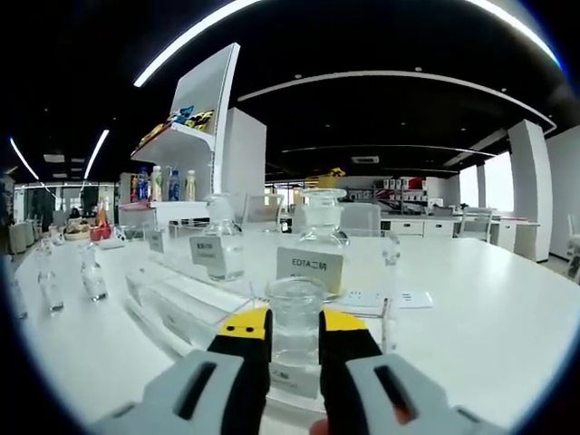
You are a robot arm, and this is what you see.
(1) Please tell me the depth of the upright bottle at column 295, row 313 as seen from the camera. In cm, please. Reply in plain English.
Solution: Depth: 9.3cm.
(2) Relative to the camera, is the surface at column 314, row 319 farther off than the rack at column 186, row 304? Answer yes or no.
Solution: no
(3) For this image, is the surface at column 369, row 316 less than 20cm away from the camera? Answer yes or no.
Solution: yes
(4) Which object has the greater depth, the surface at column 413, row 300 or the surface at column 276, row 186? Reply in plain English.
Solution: The surface at column 276, row 186 is more distant.
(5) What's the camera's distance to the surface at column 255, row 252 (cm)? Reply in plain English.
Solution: I'd estimate 18.6cm.
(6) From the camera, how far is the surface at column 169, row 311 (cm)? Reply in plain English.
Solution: The depth is 13.7cm.
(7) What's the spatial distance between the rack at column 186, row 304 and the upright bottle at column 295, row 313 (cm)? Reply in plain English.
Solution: 12.2cm or so.
